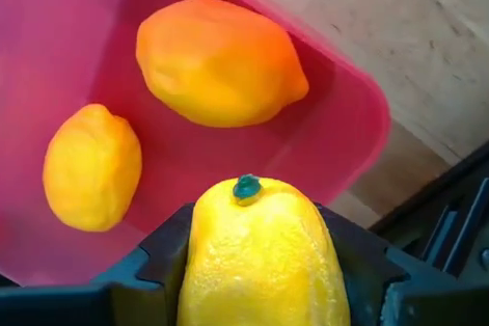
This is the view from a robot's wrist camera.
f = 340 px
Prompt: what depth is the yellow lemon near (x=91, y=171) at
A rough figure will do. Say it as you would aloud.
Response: six inches

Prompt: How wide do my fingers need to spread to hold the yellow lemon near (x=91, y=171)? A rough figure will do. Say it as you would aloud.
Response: two inches

